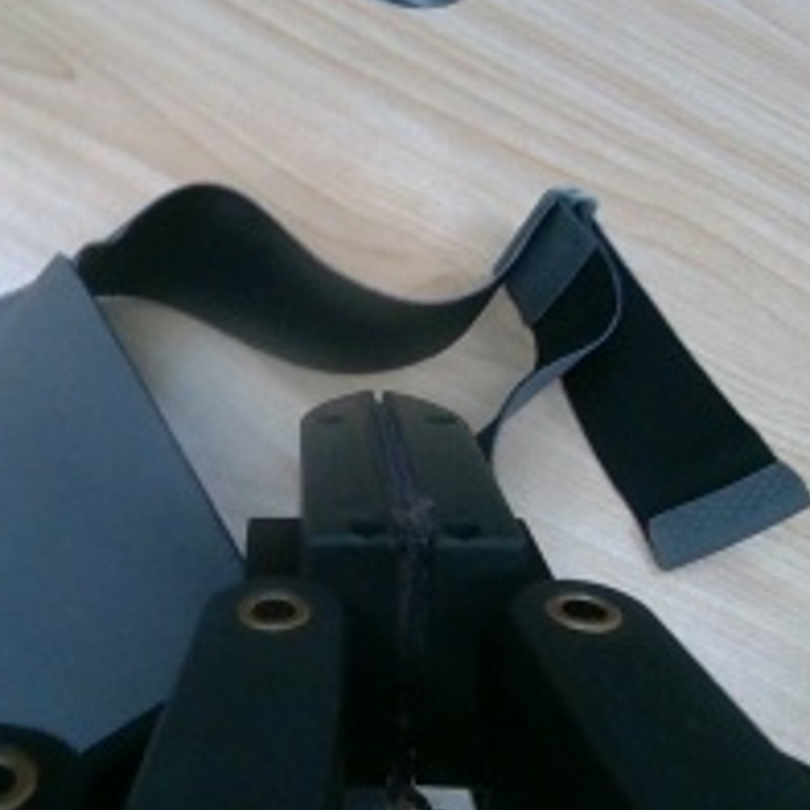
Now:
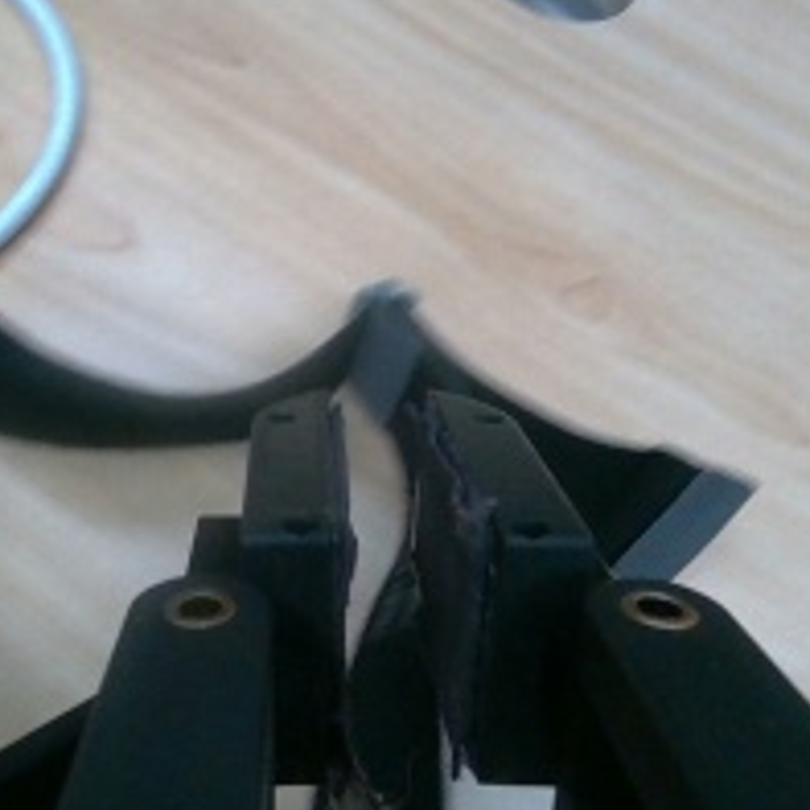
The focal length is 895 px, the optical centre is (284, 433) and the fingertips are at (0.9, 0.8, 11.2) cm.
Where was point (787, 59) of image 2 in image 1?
[632, 33]
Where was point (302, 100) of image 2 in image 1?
[137, 111]
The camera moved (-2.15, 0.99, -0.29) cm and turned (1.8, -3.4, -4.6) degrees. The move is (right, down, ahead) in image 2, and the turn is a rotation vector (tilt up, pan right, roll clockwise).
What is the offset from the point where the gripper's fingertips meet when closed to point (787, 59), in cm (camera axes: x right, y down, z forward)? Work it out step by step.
Match in image 1: (632, 33)
Lens distortion: small
With the camera's turn undone = (632, 33) rotated by (-1.8, 3.4, 4.6) degrees = (720, 88)
Disparity in x = 720 - 787 = -67 px
Pixels from centre = 720 - 284 = 436 px
Depth = (focal length × move right - pixels from centre × move ahead) / disparity = (895 × (-2.15) - 436 × (-0.29)) / (-67) = (-1924.25 - (-126.44)) / (-67) = -1797.81 / (-67) = 26.8 cm
Right of the camera ≈ 15.3 cm
Down from the camera ≈ -11.3 cm
From the fingertips = (right, down, depth) - fingertips = (15.3, -11.3, 26.8) - (0.9, 0.8, 11.2) = (14.4, -12.1, 15.6) cm
Would closing now pinch that exact spot? no
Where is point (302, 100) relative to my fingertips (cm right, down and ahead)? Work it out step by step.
Match in image 1: (137, 111)
Lens distortion: small
With the camera's turn undone = (137, 111) rotated by (-1.8, 3.4, 4.6) degrees = (217, 136)
Disparity in x = 217 - 302 = -85 px
Pixels from centre = 217 - 284 = -67 px
Depth = (focal length × move right - pixels from centre × move ahead) / disparity = (895 × (-2.15) - (-67) × (-0.29)) / (-85) = (-1924.25 - 19.43) / (-85) = -1943.68 / (-85) = 22.9 cm
Right of the camera = (x - centre x) × depth / focal length = (302 - 284) × 22.9 / 895 = 0.5 cm
Down from the camera = (y - centre y) × depth / focal length = (100 - 433) × 22.9 / 895 = -8.5 cm
From the fingertips = (right, down, depth) - fingertips = (0.5, -8.5, 22.9) - (0.9, 0.8, 11.2) = (-0.4, -9.3, 11.7) cm
Would closing now pinch that exact spot? no
